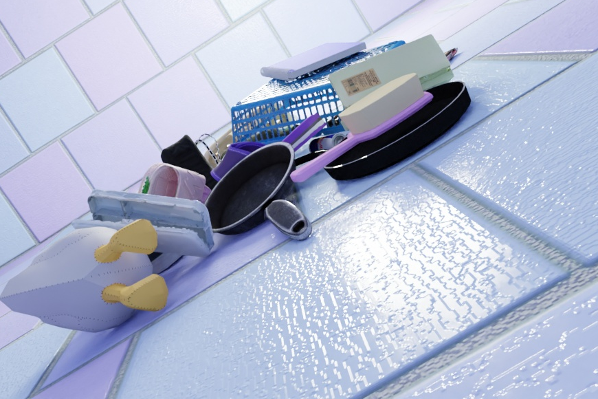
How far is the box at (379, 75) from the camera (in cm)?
102.2
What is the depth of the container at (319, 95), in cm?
123.7
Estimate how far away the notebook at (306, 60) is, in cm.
131.7
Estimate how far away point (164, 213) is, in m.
0.916
